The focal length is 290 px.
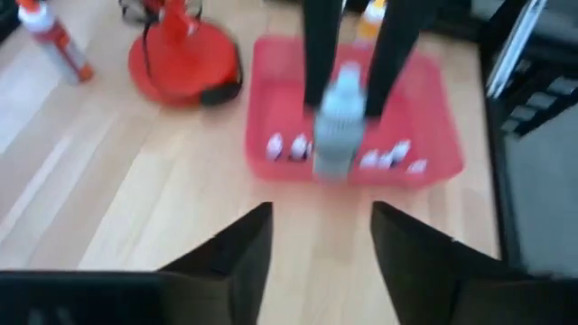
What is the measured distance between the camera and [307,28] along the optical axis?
87mm

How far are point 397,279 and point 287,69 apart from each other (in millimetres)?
391

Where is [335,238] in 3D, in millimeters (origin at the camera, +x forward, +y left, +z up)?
(347, -52, -87)

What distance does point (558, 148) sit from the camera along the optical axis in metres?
1.478

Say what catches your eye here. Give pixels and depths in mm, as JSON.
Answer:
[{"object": "small whitish-grey food coloring bottle", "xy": [337, 131], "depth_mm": 92}]

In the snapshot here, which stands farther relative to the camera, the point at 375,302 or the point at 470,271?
the point at 375,302

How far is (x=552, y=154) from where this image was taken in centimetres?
145.5

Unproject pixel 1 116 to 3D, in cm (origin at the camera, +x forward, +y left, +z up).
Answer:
(35.4, 35.4, 6.0)

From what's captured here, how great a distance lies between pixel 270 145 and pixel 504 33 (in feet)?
1.506

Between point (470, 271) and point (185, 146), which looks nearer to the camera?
point (470, 271)

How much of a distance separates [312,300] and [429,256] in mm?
278

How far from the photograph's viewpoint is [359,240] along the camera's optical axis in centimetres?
35.0

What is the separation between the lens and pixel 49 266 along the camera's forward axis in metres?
0.293

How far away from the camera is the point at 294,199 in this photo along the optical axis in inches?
14.22

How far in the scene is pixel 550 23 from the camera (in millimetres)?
554

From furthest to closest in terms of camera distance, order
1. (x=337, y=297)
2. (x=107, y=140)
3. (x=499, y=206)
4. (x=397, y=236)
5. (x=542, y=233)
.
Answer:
(x=542, y=233) → (x=499, y=206) → (x=107, y=140) → (x=337, y=297) → (x=397, y=236)

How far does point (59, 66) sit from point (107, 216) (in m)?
0.203

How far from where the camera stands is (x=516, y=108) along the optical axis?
61.5 cm
